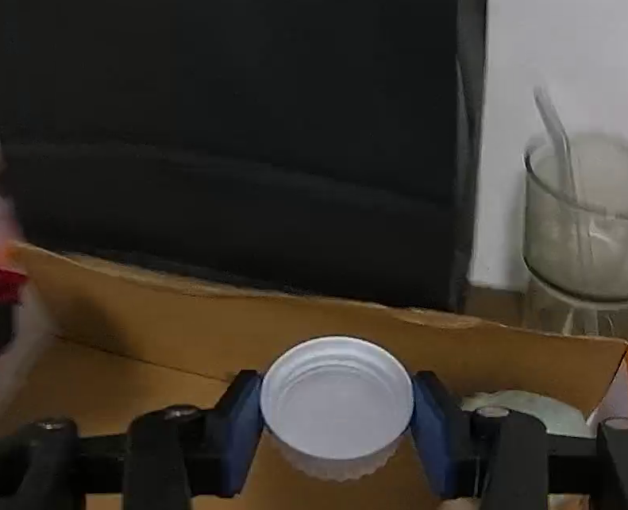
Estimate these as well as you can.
Query: What is the depth value of the spot at pixel (297, 319)? Tell me briefly.
Result: It's 26.7 cm away.
Query: how far behind the spot at pixel (234, 469), depth-wise, is the spot at pixel (13, 233)? Tell me briefly.
Result: 28.5 cm farther.
Query: What depth does the camera see the spot at pixel (83, 96) at? Tell me briefly.
Result: Approximately 25.9 cm.
Query: how far is the spot at pixel (297, 319) from the spot at pixel (274, 215) in real life
Tell me briefly.
Result: My estimate is 4.9 cm.
Query: Straight-line distance, the spot at pixel (417, 307) to the spot at pixel (597, 113)? Tell me briefly.
Result: It comes to 15.3 cm.
Query: Need depth of the spot at pixel (274, 215) from the camera. Tell me briefly.
Result: About 25.5 cm.
Query: what's the real distance the spot at pixel (13, 233) to the spot at pixel (234, 469)
Tell me briefly.
Result: approx 35.2 cm
Query: The spot at pixel (417, 307) — depth? Tell me briefly.
Result: About 25.3 cm from the camera.
